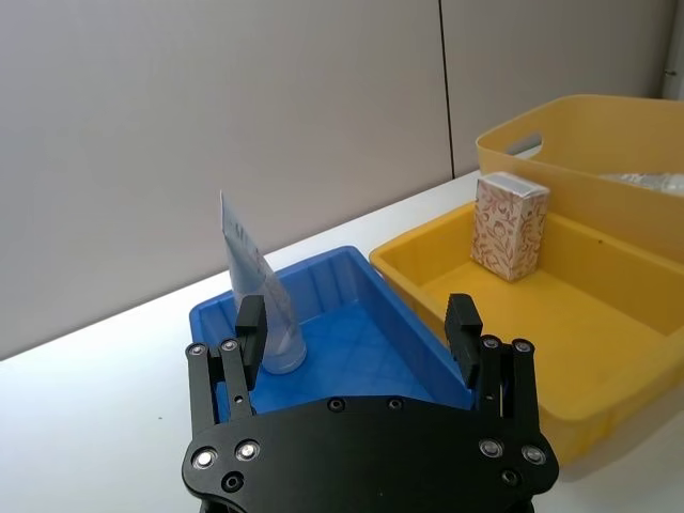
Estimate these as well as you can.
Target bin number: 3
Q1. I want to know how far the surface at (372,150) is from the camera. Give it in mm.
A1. 591

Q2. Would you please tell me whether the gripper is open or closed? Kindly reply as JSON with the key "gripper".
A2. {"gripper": "open"}

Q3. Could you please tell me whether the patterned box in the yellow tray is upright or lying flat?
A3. It is upright.

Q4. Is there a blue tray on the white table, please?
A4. Yes, there is.

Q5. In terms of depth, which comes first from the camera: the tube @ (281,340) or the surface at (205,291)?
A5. tube @ (281,340)

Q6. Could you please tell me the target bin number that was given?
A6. Bin number 3.

